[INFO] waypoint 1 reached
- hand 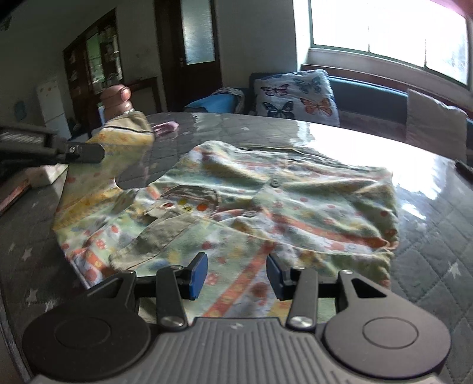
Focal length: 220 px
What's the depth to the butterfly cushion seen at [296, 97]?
140.5 centimeters
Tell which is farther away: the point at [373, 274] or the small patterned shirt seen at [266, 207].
The small patterned shirt seen at [266, 207]
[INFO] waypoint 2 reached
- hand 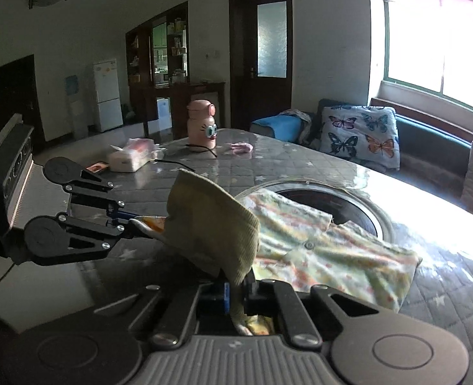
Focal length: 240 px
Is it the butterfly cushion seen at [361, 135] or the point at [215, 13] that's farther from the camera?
The point at [215, 13]
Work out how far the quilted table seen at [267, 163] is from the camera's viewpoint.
62.9 centimeters
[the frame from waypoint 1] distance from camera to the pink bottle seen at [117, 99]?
43.8 centimeters
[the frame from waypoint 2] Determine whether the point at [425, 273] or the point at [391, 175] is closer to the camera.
The point at [425, 273]
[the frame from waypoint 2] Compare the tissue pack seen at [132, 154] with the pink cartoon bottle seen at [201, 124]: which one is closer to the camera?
The tissue pack
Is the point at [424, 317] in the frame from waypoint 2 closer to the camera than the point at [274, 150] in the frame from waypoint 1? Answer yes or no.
Yes
